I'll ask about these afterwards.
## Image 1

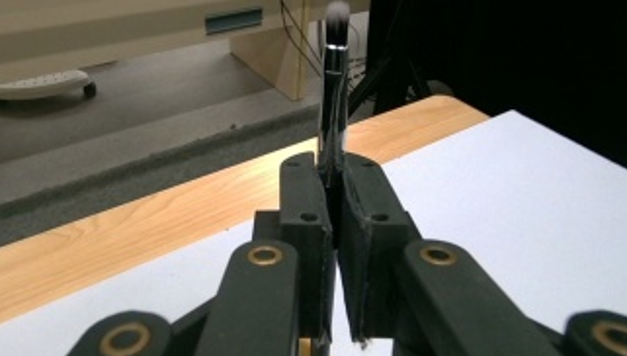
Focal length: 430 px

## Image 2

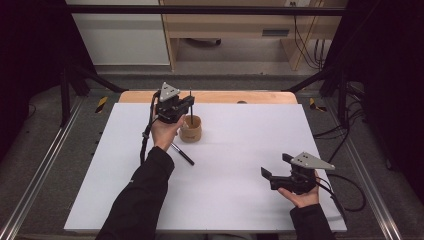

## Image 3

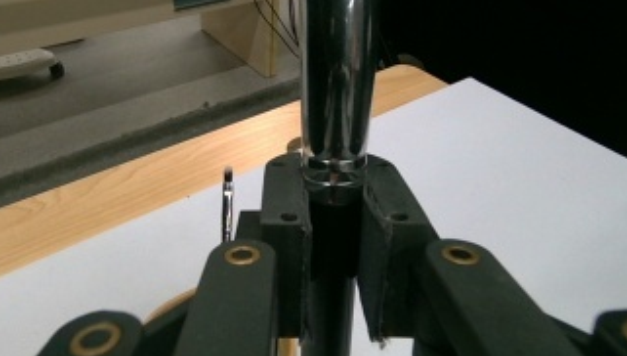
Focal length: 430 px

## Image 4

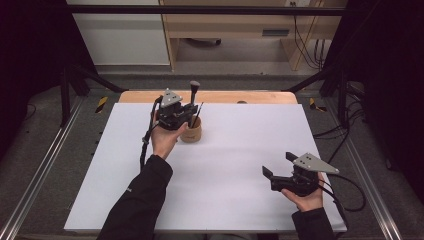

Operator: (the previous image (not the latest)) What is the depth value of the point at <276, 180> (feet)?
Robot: 0.3 feet
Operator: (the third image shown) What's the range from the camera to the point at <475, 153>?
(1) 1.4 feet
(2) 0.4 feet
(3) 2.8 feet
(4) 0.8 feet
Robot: 1
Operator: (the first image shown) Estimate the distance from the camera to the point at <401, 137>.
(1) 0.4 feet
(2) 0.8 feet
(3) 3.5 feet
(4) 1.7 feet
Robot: 4
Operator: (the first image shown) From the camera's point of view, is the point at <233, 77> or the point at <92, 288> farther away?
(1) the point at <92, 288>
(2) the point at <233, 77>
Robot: 2
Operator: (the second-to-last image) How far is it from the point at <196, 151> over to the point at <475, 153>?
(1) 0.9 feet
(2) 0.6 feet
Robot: 1
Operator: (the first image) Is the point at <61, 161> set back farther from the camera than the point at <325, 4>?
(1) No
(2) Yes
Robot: 1
